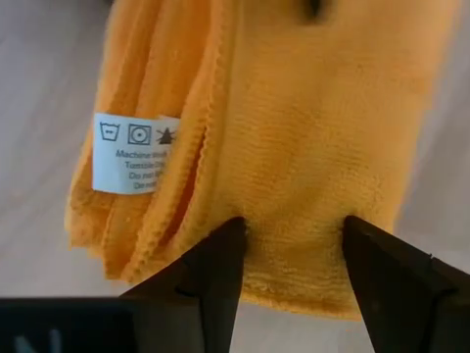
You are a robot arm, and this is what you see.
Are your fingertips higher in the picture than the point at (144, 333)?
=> Yes.
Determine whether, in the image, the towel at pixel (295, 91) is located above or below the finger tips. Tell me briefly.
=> The towel at pixel (295, 91) appears above the finger tips in the image.
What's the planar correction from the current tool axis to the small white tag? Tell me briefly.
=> Move 5.0 centimeters left and 3.4 centimeters up.
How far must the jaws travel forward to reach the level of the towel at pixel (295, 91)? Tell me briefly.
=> That'd be 1.6 centimeters.
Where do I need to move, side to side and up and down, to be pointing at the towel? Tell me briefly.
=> 0.1 centimeters right and 4.7 centimeters up, then it's aligned.
